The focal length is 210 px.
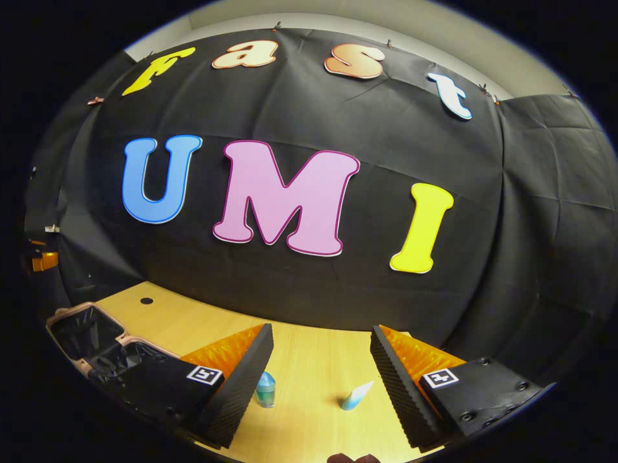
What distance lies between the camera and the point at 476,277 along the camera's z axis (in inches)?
23.29

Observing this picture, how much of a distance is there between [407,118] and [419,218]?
36.5 centimetres

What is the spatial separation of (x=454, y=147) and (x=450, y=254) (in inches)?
16.53

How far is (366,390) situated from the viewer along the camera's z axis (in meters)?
0.354

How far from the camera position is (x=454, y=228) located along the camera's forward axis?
560 mm

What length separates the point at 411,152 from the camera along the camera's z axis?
20.51 inches

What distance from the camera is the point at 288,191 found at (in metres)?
0.540

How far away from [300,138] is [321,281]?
0.475 metres

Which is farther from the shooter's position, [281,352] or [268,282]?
[268,282]

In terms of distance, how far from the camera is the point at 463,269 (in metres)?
0.585

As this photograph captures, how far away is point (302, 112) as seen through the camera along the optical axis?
1.653 ft

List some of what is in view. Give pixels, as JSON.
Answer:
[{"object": "light blue tube", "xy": [355, 396]}, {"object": "small blue-capped bottle", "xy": [264, 389]}, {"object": "open suitcase", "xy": [92, 337]}]

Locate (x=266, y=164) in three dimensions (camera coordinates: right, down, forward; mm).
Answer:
(-118, -205, 527)

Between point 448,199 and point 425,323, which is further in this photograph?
point 425,323

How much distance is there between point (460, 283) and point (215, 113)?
3.518 feet

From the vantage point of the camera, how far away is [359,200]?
54.5cm

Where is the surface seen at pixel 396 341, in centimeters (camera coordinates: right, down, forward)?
(5.5, 8.0, 10.5)
